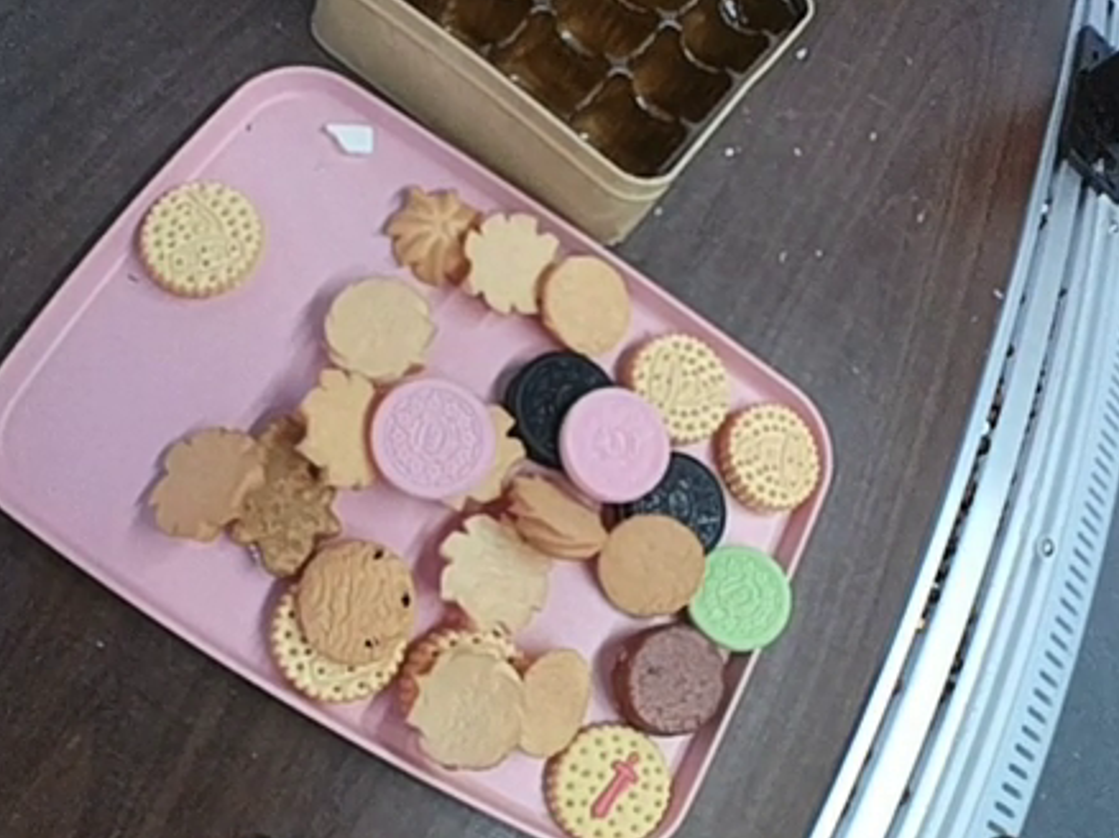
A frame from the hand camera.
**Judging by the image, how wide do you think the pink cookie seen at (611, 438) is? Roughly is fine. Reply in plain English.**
The estimated width of the pink cookie seen at (611, 438) is 4cm.

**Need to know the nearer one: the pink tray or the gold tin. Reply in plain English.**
Checking the pink tray against the gold tin, the one with less depth is the pink tray.

